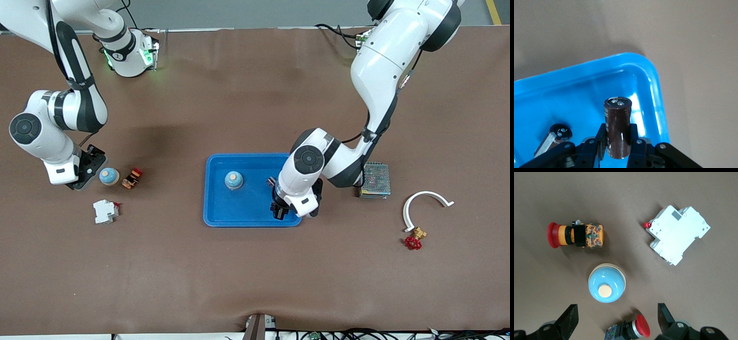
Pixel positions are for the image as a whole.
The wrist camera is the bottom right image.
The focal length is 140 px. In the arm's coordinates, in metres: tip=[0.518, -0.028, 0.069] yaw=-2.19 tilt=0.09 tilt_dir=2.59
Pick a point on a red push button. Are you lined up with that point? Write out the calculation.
Red push button: pixel (631, 331)
Spot straight below the gripper: (619, 289)
Gap right in the picture ~ 0.018 m
Gap up in the picture ~ -0.077 m
Picture right, in the arm's axes = (cos(yaw), sin(yaw)) = (cos(-2.19), sin(-2.19)) = (-0.580, -0.814)
Picture up, in the arm's axes = (-sin(yaw), cos(yaw)) = (0.814, -0.580)
Move = gap right * picture right + gap up * picture up = 0.018 * (-0.580, -0.814) + (-0.077) * (0.814, -0.580) = (-0.073, 0.030) m
Target = tip + move = (0.518, -0.028) + (-0.073, 0.030) = (0.445, 0.002) m
Length of the move = sqrt((-0.073)**2 + 0.030**2) = 0.079 m
Lined up (within 0.02 m)? 0.079 >= 0.02, so no
